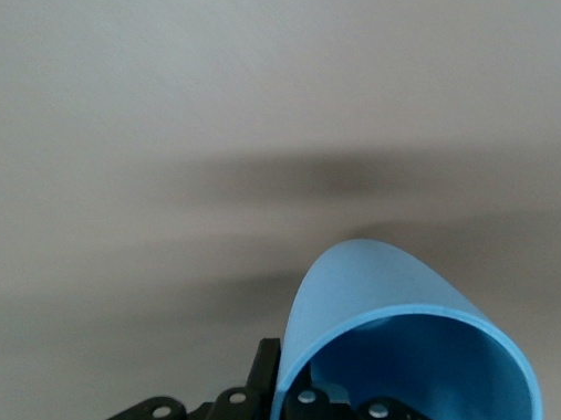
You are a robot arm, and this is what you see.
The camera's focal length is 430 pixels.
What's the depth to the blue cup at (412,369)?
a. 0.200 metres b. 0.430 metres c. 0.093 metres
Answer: a
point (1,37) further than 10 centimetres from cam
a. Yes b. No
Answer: a
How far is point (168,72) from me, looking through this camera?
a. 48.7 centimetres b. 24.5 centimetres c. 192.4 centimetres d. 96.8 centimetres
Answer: b
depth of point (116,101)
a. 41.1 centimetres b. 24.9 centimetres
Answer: b
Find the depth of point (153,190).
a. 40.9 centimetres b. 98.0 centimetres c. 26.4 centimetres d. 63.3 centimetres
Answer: c
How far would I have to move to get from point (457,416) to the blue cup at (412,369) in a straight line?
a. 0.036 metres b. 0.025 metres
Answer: a
